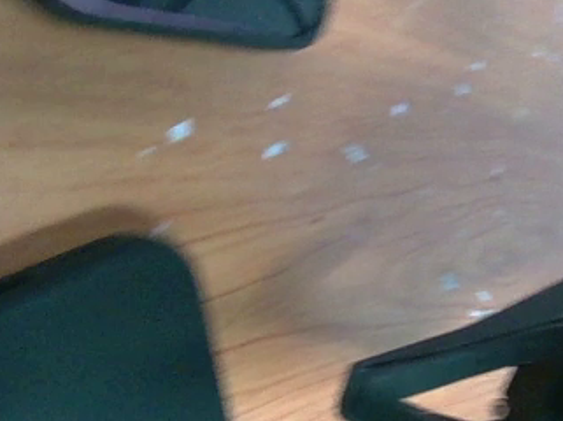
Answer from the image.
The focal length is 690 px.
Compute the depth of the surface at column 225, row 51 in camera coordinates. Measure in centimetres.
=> 15.9 centimetres or so.
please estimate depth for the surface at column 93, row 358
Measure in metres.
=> 0.128 metres or so.
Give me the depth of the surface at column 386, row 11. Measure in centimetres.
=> Looks like 20.3 centimetres.
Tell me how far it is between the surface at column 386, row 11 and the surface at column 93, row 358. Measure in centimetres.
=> Looks like 13.0 centimetres.
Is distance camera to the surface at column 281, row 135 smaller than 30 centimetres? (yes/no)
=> Yes
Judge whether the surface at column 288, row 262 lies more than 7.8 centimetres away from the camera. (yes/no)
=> Yes
